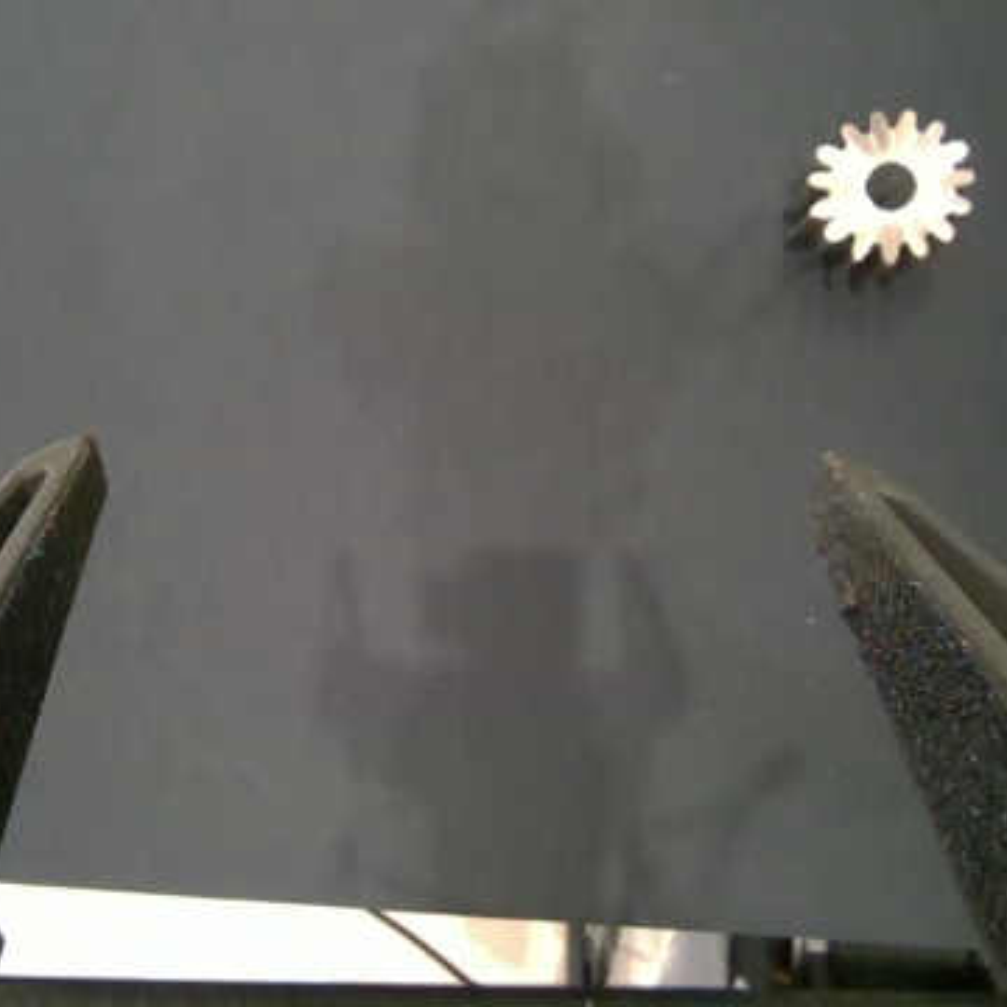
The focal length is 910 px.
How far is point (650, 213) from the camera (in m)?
0.337
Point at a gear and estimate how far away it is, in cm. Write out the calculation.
Pixel: (893, 177)
Edges: (809, 187), (963, 187)
Size in the image = 963 - 809 = 154 px
Physical size ~ 4.8 cm
Depth = focal length * physical size / size in the image = 910 * 4.8 / 154 = 28.4 cm
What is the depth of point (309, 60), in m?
0.359
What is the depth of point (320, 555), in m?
0.353
